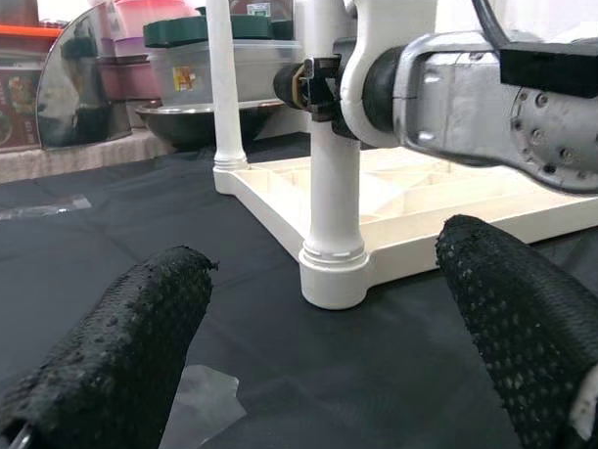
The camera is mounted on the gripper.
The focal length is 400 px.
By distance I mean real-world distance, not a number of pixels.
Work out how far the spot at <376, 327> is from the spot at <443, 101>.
15.0 cm.
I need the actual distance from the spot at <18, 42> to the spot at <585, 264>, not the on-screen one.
104.4 cm.
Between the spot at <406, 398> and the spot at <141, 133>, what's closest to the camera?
The spot at <406, 398>.
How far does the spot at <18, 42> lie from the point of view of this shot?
82.8 cm.
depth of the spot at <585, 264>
31.4 cm.
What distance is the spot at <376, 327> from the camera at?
25.8 cm.
